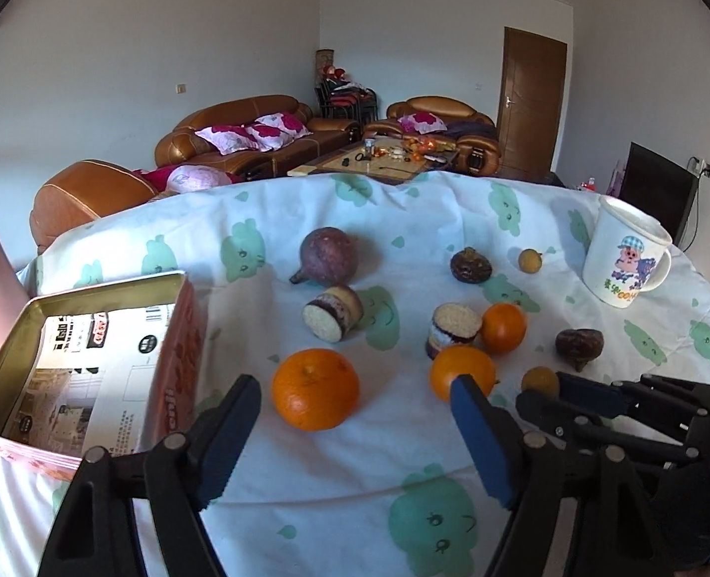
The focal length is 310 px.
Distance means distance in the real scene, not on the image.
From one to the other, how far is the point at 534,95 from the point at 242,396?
4622 mm

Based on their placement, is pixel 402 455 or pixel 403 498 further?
pixel 402 455

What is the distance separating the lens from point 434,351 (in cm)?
19.4

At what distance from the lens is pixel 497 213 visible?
0.990 feet

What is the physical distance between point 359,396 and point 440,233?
0.622ft

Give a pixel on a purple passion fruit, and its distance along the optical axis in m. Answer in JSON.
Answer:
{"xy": [328, 260], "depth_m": 0.233}

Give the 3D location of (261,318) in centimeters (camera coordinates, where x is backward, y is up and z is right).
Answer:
(-22.1, -2.2, -7.0)

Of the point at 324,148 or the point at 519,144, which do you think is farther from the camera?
the point at 519,144

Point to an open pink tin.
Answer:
(90,348)

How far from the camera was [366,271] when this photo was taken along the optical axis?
27.8 cm

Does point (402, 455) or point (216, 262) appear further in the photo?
point (216, 262)

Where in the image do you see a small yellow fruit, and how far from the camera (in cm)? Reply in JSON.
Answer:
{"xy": [538, 381], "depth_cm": 15.0}

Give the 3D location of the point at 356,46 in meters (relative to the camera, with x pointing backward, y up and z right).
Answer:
(-3.330, 3.455, 0.019)

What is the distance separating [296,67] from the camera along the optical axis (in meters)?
3.199

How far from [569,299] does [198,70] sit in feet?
10.385

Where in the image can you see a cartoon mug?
(623, 263)

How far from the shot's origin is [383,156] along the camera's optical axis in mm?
1836

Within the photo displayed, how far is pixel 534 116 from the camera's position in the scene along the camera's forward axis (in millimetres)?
3141

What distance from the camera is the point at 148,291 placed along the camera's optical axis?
20.4 cm

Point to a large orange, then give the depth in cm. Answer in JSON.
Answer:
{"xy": [315, 388], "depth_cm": 14.4}

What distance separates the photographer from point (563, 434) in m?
0.106

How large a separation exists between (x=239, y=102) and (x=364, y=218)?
9.795 ft
